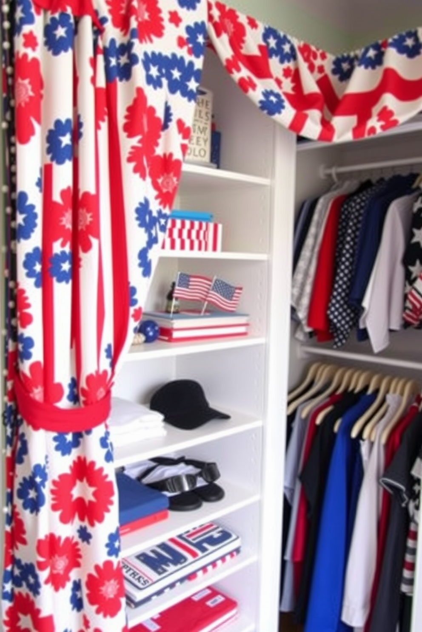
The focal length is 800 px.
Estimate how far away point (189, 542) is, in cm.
222.5
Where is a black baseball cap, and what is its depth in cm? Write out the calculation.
Position in the image: (184, 404)
Edge pixels: (154, 393), (229, 418)
Size in the image = sqrt((229 - 154)^2 + (418 - 393)^2) = 79 px
Physical size ≈ 22.4 cm
Distance = focal length * physical size / size in the image = 800 * 22.4 / 79 = 226.8 cm
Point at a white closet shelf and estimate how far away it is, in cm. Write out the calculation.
Position in the image: (186, 437)
Edge pixels: (115, 459), (260, 418)
Size in the image = sqrt((260 - 115)^2 + (459 - 418)^2) = 151 px
Physical size ≈ 39.3 cm
Distance = focal length * physical size / size in the image = 800 * 39.3 / 151 = 208.2 cm
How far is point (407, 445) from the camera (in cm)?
223.1
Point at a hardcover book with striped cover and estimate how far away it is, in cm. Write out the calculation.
Position in the image: (176, 561)
Edge pixels: (125, 586), (233, 532)
Size in the image = sqrt((233 - 125)^2 + (586 - 532)^2) = 121 px
Physical size ≈ 32.5 cm
Distance = focal length * physical size / size in the image = 800 * 32.5 / 121 = 214.9 cm
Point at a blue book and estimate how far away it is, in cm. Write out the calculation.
Position in the image: (137, 499)
Edge pixels: (117, 488), (162, 511)
Size in the image = sqrt((162 - 117)^2 + (511 - 488)^2) = 51 px
Physical size ≈ 13.1 cm
Distance = focal length * physical size / size in the image = 800 * 13.1 / 51 = 205.5 cm
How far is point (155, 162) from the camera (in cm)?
180.8
